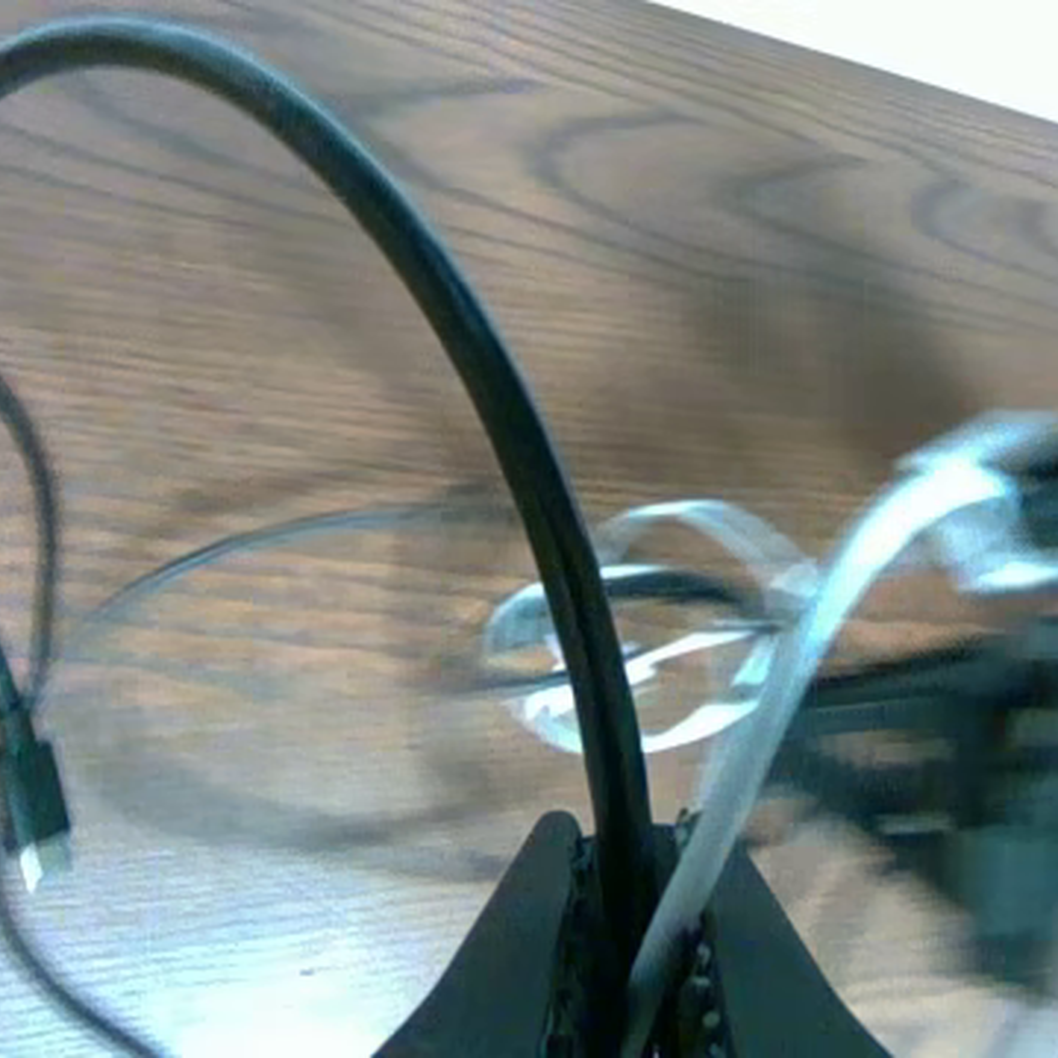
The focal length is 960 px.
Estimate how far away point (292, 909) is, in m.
0.353
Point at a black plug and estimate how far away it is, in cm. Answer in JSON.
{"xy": [24, 774], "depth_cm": 32.2}
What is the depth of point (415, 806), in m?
0.379
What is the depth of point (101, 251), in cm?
36.1
